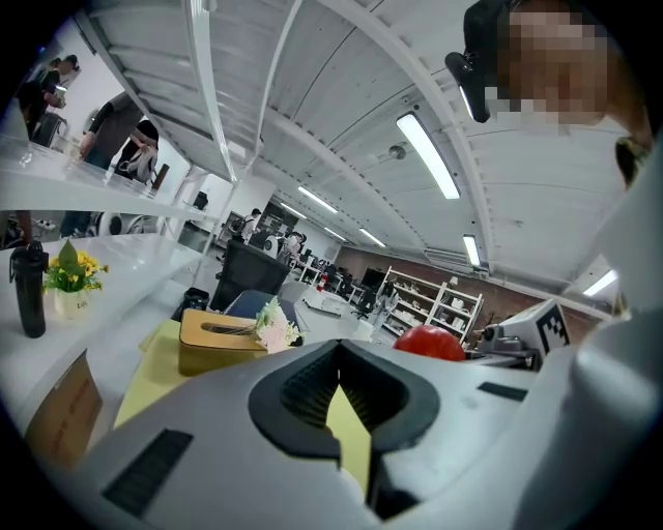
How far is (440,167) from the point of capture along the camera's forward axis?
1.345m

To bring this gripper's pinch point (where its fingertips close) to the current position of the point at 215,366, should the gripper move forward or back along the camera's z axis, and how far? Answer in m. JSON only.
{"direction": "forward", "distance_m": 0.144}

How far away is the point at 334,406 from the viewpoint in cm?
34.7

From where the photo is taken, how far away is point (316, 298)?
11.887 feet

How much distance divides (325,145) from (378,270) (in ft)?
14.337

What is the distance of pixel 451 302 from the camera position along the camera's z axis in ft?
12.166

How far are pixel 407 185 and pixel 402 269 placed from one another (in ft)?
11.009

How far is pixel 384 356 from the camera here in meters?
0.077

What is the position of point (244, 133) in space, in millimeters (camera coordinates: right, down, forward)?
(-852, -1245, 1090)

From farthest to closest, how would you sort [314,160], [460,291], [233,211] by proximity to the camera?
1. [233,211]
2. [460,291]
3. [314,160]

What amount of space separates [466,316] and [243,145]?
5.410 meters

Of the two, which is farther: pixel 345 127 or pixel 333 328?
pixel 333 328

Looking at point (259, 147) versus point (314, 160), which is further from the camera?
point (314, 160)

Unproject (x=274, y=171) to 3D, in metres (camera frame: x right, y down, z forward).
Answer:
(-1.816, -2.771, 4.048)

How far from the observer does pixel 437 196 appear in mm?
2292

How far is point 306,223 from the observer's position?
4943mm

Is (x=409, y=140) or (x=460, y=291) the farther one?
(x=460, y=291)

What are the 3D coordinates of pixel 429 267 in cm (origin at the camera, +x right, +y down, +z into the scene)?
(306.7, 8.6, 468.7)

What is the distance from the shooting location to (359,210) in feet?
14.624

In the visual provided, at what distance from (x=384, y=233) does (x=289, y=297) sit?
4345 millimetres

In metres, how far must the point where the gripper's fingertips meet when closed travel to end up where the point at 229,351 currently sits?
0.304

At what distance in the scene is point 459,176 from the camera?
1652 millimetres

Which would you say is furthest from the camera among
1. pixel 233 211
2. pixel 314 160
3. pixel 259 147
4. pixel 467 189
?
pixel 233 211

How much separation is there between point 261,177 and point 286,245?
3.587 metres

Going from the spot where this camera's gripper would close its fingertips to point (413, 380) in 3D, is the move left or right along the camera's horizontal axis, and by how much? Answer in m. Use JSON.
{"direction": "right", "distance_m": 0.026}

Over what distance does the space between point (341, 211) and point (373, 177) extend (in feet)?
7.394

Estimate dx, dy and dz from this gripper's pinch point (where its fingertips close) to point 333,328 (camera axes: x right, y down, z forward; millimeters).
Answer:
(-60, 1242, 2932)
